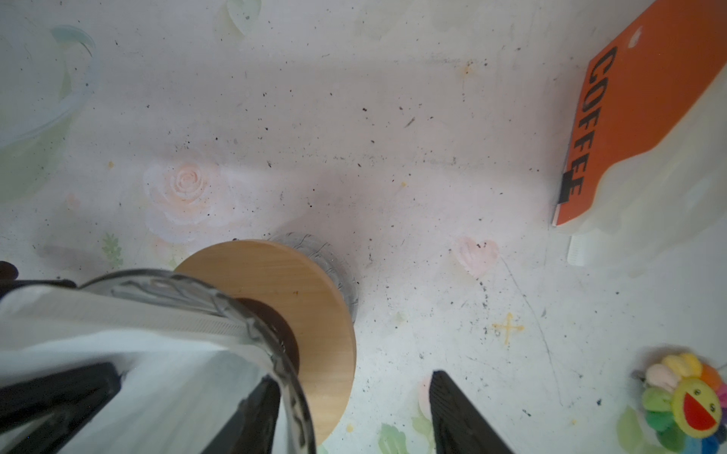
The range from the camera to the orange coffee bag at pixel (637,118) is 14 centimeters.
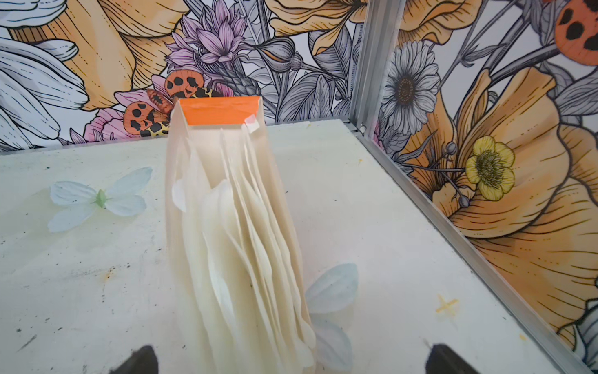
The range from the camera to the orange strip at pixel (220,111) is 18 centimeters.
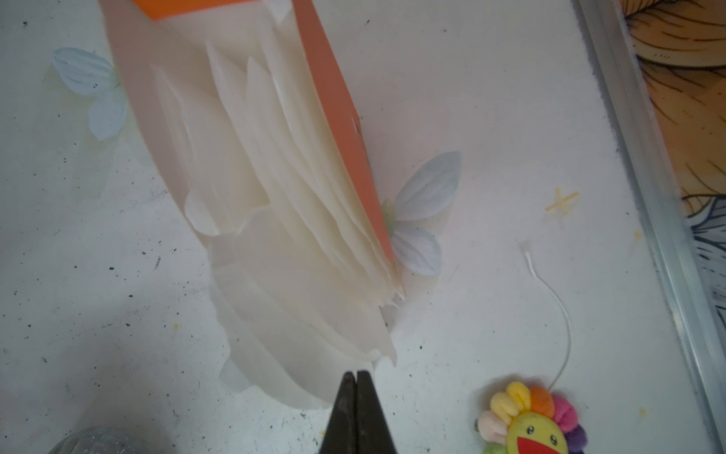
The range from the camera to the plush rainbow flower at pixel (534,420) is 17 centimeters.
